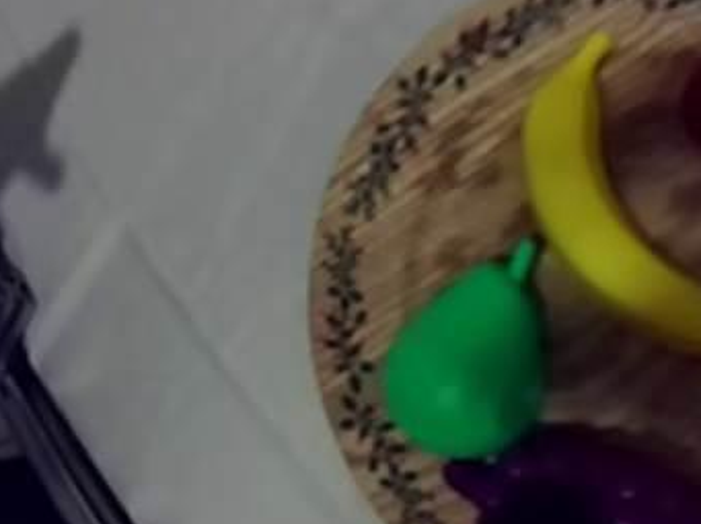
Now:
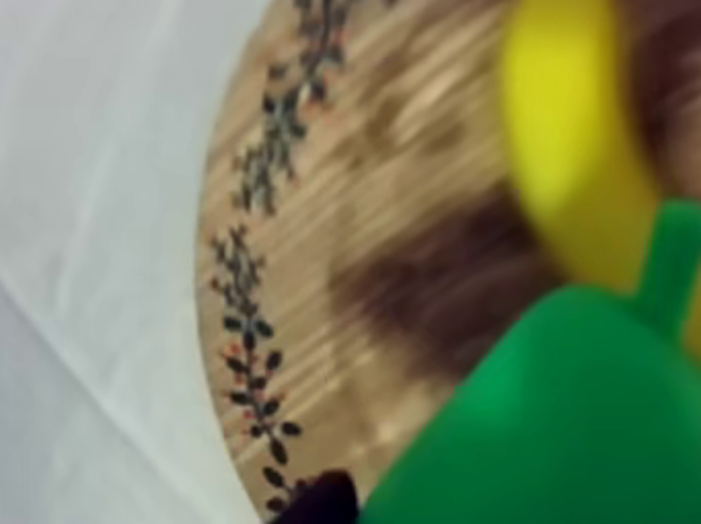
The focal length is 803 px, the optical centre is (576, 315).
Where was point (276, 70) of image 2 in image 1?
[382, 128]
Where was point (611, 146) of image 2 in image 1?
[587, 181]
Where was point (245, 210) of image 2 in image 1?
[353, 216]
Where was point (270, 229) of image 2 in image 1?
[368, 229]
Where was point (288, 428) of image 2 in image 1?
[365, 366]
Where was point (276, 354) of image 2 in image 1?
[363, 313]
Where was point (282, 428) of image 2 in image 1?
[360, 366]
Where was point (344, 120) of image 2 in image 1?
[424, 162]
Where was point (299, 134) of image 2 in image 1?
[394, 169]
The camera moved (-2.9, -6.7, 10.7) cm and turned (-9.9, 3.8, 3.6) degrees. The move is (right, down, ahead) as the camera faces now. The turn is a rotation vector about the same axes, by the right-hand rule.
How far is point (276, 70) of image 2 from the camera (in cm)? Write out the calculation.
Same point in image 1: (382, 128)
Lens distortion: too large to triangulate
Depth by eye ≈ 22.5 cm
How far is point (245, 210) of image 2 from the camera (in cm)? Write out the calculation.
Same point in image 1: (353, 216)
Lens distortion: too large to triangulate
Depth by eye ≈ 23.4 cm
